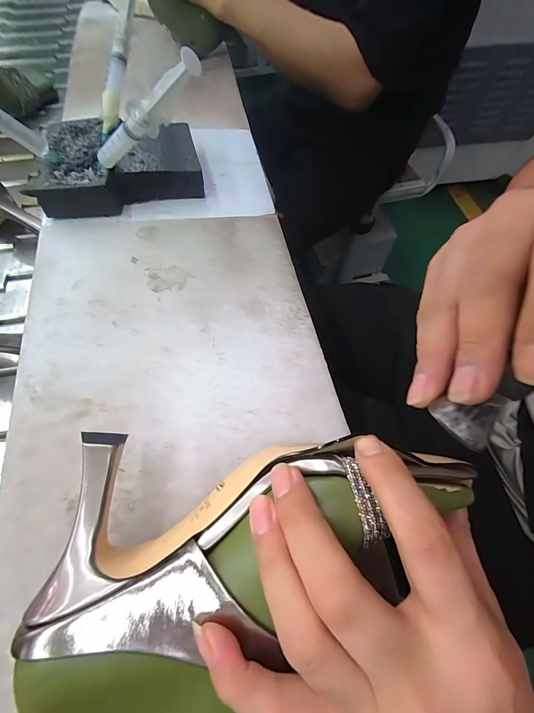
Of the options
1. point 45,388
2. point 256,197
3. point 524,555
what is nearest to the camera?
point 45,388

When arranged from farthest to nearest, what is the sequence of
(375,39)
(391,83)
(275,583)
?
(391,83) → (375,39) → (275,583)

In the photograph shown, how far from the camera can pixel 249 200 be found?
0.35 metres

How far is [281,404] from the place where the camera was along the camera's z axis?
0.801 ft

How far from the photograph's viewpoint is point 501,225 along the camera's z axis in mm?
139

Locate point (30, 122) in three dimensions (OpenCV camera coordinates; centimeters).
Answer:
(-39.3, -38.8, 50.6)

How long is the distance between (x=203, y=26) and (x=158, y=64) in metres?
0.10

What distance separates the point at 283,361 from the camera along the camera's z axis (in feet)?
0.85

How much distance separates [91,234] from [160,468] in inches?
10.05

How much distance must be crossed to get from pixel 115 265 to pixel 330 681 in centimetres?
33.3

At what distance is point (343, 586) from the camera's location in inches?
4.32

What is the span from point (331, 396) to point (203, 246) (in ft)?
0.65

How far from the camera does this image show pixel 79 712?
0.13 metres

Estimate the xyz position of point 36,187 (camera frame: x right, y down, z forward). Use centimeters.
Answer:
(-22.7, -16.6, 30.0)

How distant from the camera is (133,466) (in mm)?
219

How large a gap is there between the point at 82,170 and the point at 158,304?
0.18m

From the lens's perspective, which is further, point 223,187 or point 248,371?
point 223,187

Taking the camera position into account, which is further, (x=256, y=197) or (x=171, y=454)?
(x=256, y=197)

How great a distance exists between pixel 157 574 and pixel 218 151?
1.415ft

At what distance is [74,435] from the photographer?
0.740 ft

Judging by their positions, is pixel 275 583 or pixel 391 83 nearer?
pixel 275 583

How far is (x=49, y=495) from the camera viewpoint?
208 millimetres

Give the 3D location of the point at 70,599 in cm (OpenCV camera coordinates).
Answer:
(-9.0, 11.1, 14.0)
